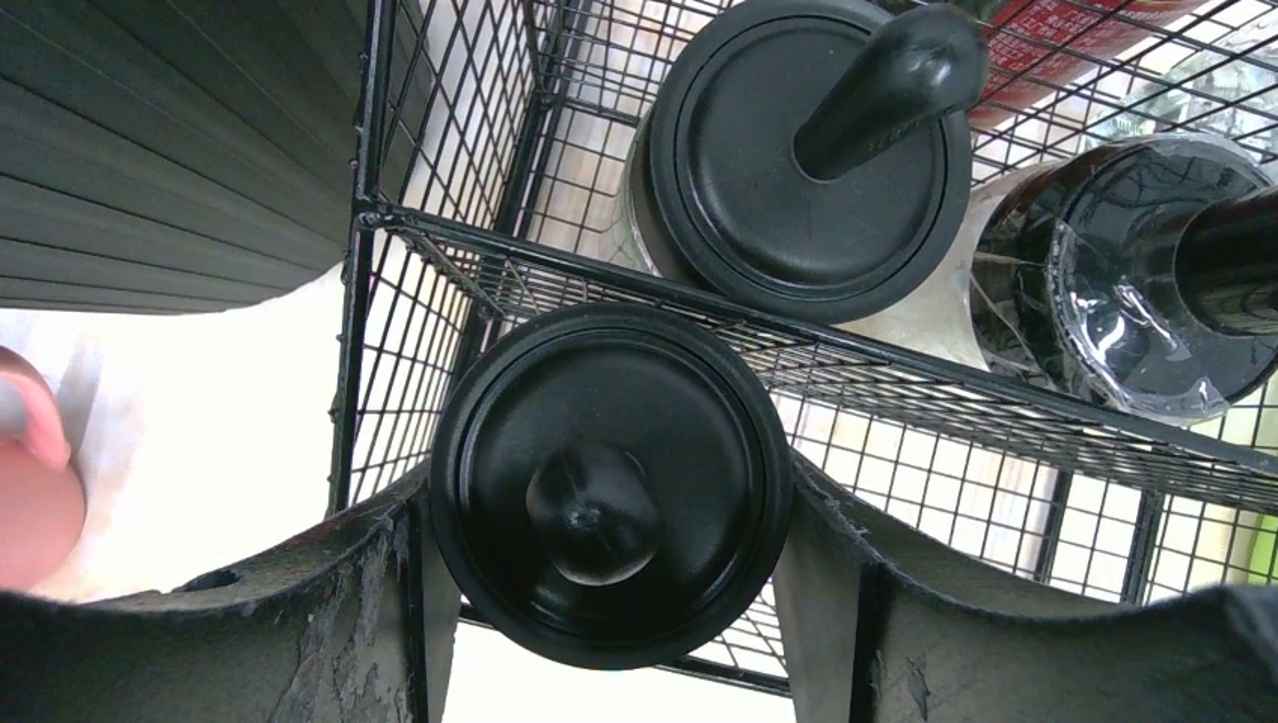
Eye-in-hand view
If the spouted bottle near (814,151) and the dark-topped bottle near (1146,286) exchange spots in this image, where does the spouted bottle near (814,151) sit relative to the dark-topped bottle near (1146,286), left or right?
right
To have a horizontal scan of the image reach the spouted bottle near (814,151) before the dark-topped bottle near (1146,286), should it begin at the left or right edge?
left
